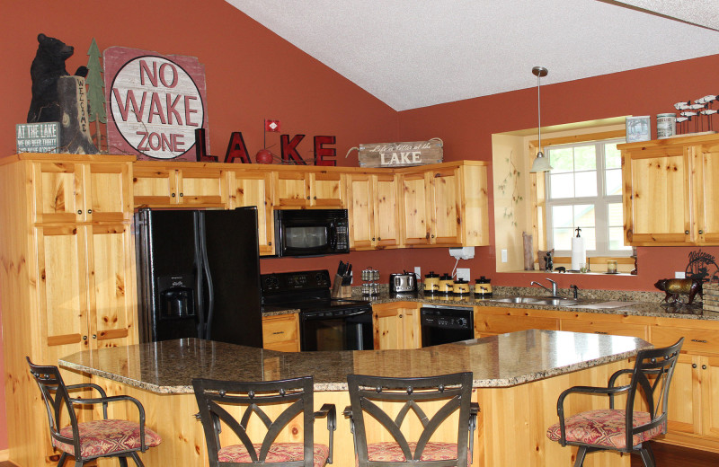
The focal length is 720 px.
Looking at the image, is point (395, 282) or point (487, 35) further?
point (395, 282)

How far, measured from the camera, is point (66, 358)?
3650mm

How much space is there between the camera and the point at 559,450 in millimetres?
3326

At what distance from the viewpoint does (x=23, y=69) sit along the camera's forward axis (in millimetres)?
5098

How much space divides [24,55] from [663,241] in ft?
15.4

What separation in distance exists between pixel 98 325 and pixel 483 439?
289cm

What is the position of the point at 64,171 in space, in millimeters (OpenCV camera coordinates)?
(-1908, -398, 4664)

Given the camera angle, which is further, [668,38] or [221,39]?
[221,39]

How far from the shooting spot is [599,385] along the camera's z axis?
3.59m

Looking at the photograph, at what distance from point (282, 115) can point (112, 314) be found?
247 centimetres

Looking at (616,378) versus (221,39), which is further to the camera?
(221,39)

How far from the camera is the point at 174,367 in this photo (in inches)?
126

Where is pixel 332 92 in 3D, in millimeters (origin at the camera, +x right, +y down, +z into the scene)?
(-259, -1336, 6812)

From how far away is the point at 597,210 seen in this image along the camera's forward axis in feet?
20.5

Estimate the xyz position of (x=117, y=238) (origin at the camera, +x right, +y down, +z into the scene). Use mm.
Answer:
(-1630, 33, 4855)

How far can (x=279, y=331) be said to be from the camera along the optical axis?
5.61 metres

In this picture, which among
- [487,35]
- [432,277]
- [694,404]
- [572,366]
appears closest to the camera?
[572,366]

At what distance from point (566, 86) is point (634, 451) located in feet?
11.9

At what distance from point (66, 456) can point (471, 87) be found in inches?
180

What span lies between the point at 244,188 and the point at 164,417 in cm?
275

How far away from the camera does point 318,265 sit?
6.63 meters

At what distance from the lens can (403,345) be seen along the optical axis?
20.9ft

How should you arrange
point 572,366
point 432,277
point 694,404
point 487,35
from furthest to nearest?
point 432,277 > point 487,35 > point 694,404 > point 572,366
